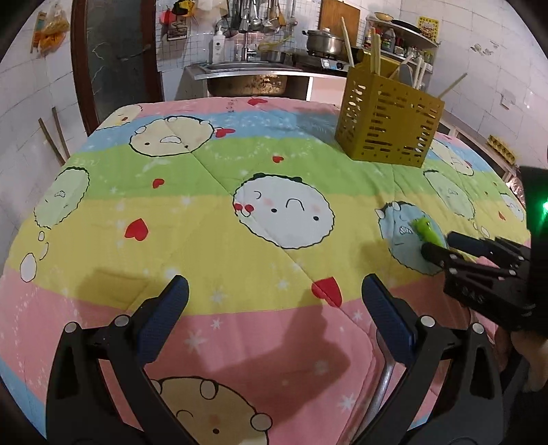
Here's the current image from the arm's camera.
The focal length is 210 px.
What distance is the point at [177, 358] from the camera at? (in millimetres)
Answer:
Depth: 100 mm.
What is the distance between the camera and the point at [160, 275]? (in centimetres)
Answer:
Somewhere near 13.7 cm.
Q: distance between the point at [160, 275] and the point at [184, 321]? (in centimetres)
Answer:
About 4.0 cm.
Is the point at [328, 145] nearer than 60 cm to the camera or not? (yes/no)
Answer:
yes
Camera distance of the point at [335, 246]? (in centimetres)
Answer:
It's roughly 17.3 cm from the lens.
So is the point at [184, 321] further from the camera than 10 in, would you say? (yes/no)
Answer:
no
